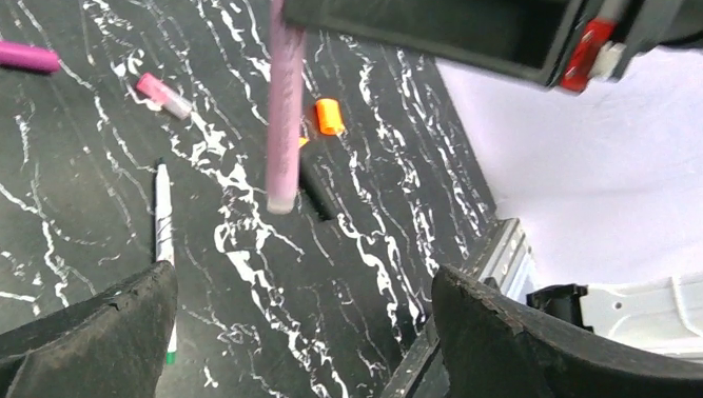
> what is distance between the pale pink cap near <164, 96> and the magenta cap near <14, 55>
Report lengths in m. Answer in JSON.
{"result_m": 0.094}
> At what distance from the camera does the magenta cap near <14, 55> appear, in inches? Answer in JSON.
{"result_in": 9.3}
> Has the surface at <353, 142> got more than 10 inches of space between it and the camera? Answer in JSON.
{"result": true}
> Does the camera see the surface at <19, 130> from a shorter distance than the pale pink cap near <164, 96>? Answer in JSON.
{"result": true}
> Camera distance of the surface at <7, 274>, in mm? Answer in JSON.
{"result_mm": 215}
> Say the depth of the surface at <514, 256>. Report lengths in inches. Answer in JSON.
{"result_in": 30.8}
